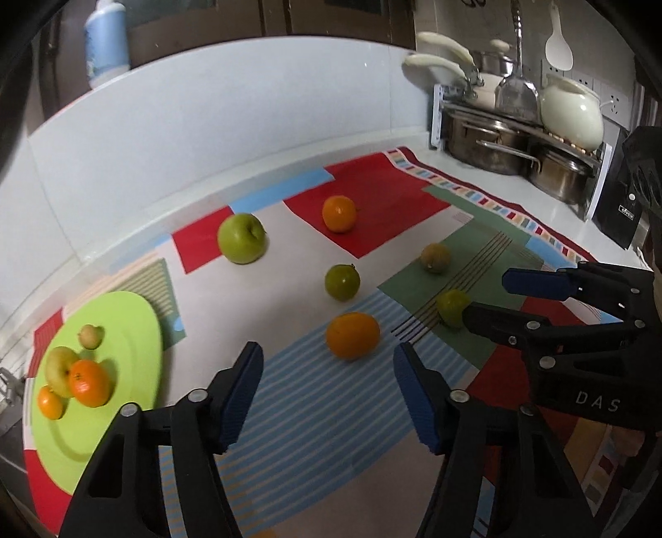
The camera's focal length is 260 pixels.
Which of these two is further from the camera: pixel (331, 238), pixel (463, 133)?

Pixel (463, 133)

For this image, determine the depth of pixel (174, 364). Use meters.

0.169 meters

Depth order question: does pixel (184, 303) come after pixel (162, 190) going away from the camera? Yes or no?

No

